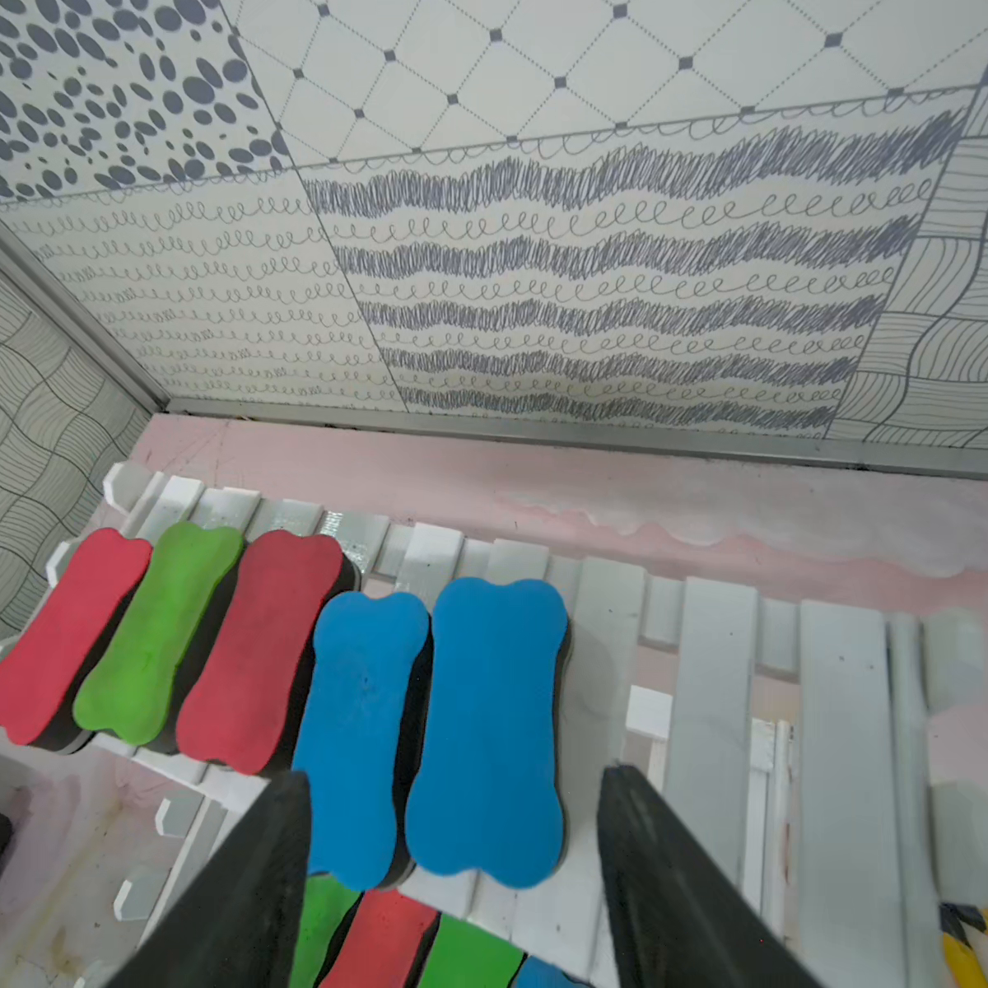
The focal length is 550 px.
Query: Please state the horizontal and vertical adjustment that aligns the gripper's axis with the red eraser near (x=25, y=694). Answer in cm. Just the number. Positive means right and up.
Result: (-14.4, -5.5)
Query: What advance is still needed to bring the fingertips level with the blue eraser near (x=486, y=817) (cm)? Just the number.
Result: 2.4
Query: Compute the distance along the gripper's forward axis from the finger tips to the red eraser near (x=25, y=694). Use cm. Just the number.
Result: 7.3
